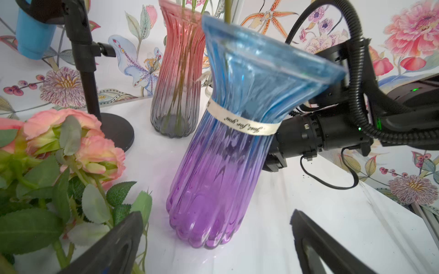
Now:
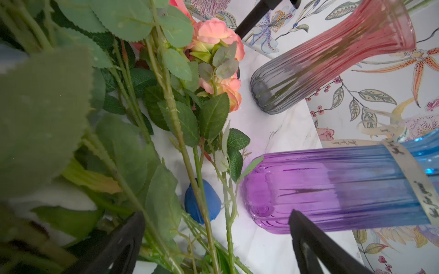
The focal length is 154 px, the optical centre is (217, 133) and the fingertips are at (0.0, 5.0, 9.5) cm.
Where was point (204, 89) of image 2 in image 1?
[69, 173]
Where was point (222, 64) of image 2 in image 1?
[68, 141]
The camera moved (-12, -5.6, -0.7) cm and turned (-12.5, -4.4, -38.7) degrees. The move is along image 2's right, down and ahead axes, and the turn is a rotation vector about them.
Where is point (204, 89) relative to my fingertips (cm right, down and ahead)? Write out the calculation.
In image 1: (69, 173)
Lens distortion: small
Corrected for the turn = (69, 173) rotated by (12.5, 4.4, 38.7) degrees = (103, 46)
Shift in x = 103 - 204 = -101 px
Pixels from centre = 103 - 217 = -114 px
Depth = (focal length * move right - pixels from centre * move ahead) / shift = (154 * (-12) - (-114) * (-0.7)) / (-101) = (-1848 - 79.8) / (-101) = -1927.8 / (-101) = 19.1 cm
Right of the camera ≈ -1.6 cm
Down from the camera ≈ -5.1 cm
Offset = (right, down, depth) - fingertips = (-1.6, -5.1, 19.1) - (0.0, 5.0, 9.5) = (-1.6, -10.1, 9.6) cm
Would the fingertips close on that exact spot? no
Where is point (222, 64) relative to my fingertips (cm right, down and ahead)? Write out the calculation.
In image 1: (68, 141)
Lens distortion: small
Corrected for the turn = (68, 141) rotated by (12.5, 4.4, 38.7) degrees = (116, 17)
Shift in x = 116 - 222 = -106 px
Pixels from centre = 116 - 217 = -101 px
Depth = (focal length * move right - pixels from centre * move ahead) / shift = (154 * (-12) - (-101) * (-0.7)) / (-106) = (-1848 - 70.7) / (-106) = -1918.7 / (-106) = 18.1 cm
Right of the camera ≈ 0.6 cm
Down from the camera ≈ -7.6 cm
Offset = (right, down, depth) - fingertips = (0.6, -7.6, 18.1) - (0.0, 5.0, 9.5) = (0.6, -12.6, 8.6) cm
Would the fingertips close on that exact spot? no
